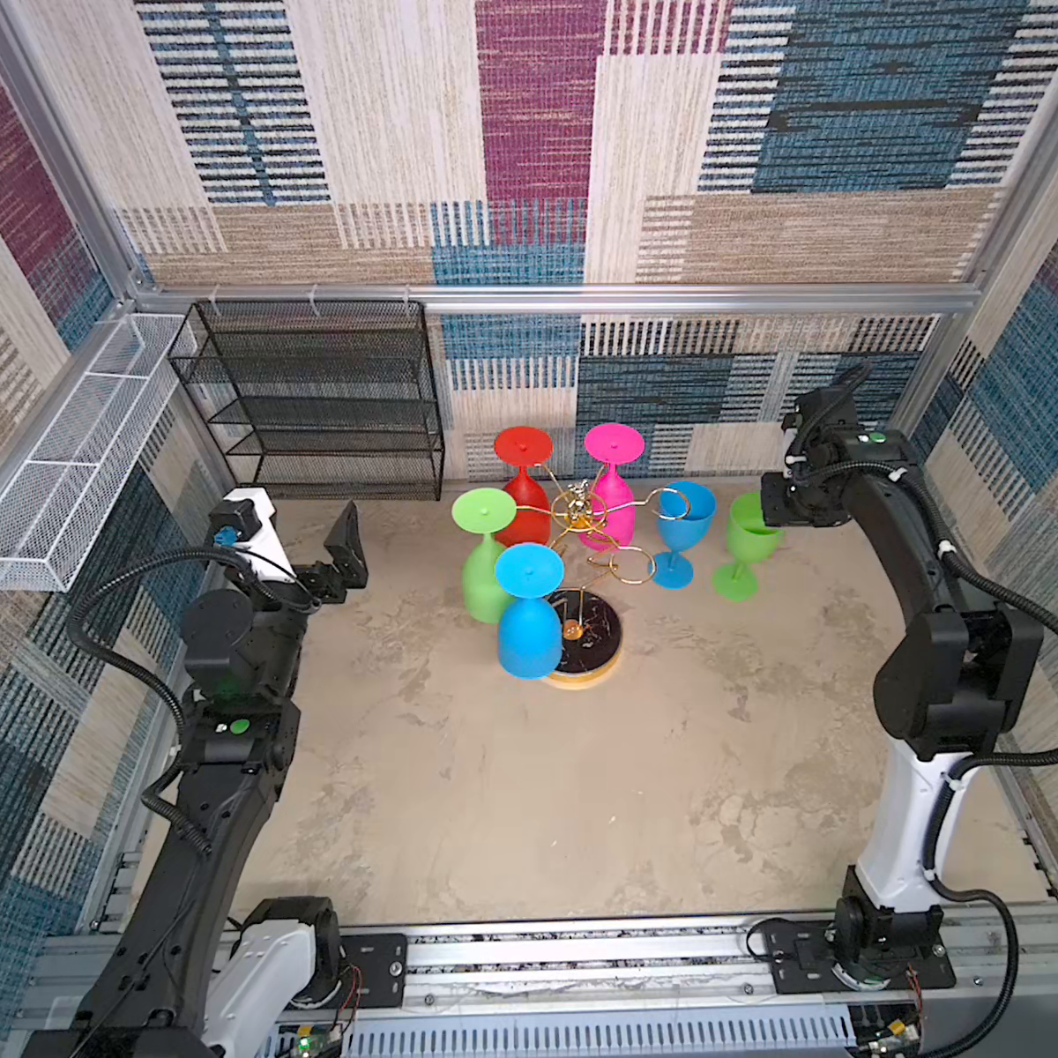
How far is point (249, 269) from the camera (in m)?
0.933
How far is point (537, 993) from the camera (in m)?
0.740
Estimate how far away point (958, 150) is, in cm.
83.2
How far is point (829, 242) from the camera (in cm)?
92.2
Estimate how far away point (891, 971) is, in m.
0.692
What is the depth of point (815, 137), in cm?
81.4
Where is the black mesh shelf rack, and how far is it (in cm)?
(321, 400), 111.8 cm
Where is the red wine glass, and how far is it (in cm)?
(524, 447), 84.9 cm
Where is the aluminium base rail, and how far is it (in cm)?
(574, 987), 74.2 cm
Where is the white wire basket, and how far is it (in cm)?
(29, 546), 70.2 cm
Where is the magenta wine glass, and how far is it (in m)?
(612, 444), 0.851 m
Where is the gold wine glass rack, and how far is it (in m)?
(590, 622), 1.030 m
